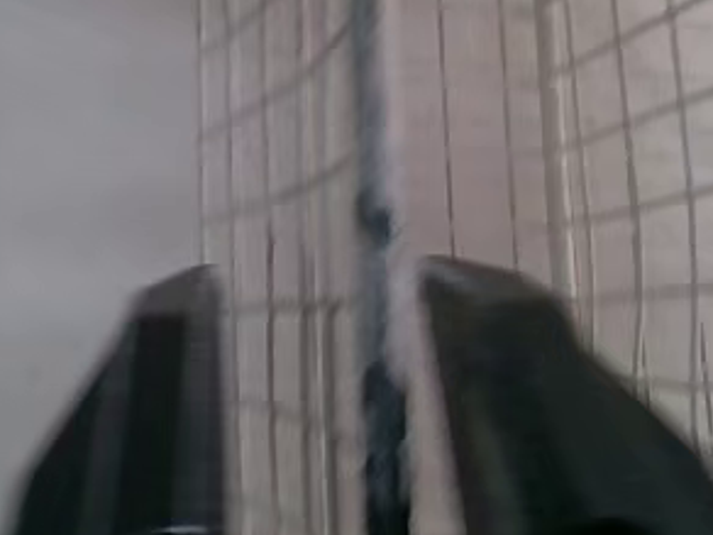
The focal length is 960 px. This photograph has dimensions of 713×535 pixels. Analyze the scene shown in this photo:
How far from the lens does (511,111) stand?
0.21 m

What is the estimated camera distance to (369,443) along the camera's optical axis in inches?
3.19

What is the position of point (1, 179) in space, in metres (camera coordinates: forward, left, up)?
(0.164, 0.064, 0.016)

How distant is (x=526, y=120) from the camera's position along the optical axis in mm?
209

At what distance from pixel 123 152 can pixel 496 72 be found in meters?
0.08

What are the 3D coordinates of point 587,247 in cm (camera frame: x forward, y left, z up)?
(21.2, -4.8, 0.4)

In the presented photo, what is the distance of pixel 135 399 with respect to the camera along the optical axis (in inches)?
2.92

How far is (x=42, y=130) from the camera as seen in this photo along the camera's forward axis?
16.7cm

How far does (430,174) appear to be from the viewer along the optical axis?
199 mm

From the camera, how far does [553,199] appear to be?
21.0cm

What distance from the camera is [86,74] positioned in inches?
6.72

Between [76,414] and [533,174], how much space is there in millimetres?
151

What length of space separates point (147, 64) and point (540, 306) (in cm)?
11.4

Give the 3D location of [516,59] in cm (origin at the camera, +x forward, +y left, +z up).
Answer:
(20.9, -3.4, 4.5)

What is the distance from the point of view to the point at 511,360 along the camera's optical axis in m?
0.08
